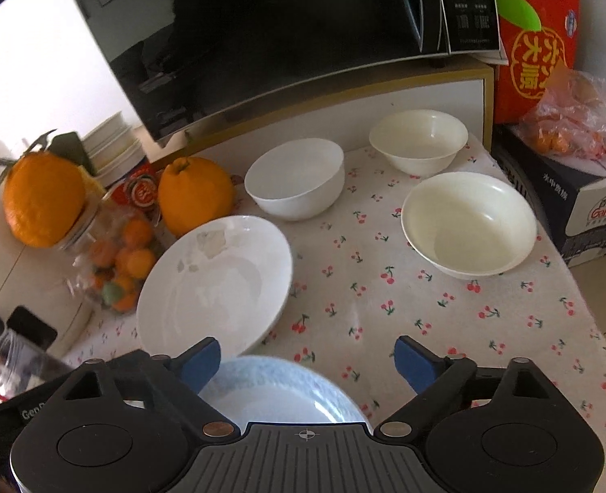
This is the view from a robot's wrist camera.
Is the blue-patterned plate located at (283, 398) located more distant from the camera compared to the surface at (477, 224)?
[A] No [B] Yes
[A]
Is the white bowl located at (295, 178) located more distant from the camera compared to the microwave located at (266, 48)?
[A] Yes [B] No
[A]
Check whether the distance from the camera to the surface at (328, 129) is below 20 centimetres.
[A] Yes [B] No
[B]
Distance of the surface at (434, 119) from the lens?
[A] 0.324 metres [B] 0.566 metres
[A]
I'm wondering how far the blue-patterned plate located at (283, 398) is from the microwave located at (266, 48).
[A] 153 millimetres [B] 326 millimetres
[B]
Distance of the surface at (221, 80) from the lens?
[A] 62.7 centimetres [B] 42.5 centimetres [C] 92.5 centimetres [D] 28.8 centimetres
[D]
